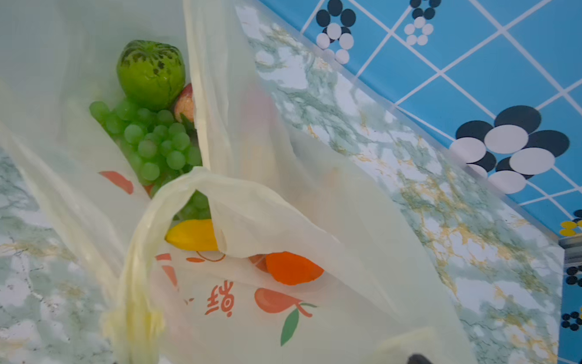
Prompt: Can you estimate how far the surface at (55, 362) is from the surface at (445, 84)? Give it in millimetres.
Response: 599 mm

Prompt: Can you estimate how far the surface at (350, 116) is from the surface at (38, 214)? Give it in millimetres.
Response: 436 mm

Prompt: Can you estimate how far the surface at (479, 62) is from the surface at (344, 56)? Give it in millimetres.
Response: 197 mm

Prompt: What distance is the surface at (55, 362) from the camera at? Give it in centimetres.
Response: 23.0 cm

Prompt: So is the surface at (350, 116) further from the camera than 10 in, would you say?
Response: Yes

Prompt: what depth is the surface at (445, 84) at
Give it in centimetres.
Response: 49.7 cm

